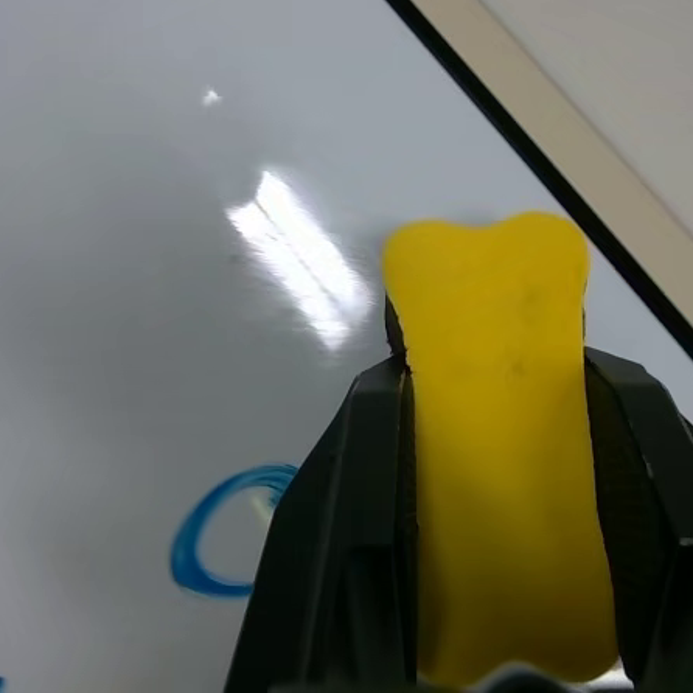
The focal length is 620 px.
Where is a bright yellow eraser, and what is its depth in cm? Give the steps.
Pixel: (502, 460)
Edge pixels: (483, 226), (515, 659)
Apparent size = sqrt((515 - 483)**2 + (659 - 226)**2) = 434 px
Actual size ~ 6.2 cm
Depth = focal length * actual size / apparent size = 620 * 6.2 / 434 = 8.9 cm
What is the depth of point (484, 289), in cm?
9.3
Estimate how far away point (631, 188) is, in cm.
12.3
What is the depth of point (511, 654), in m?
0.074
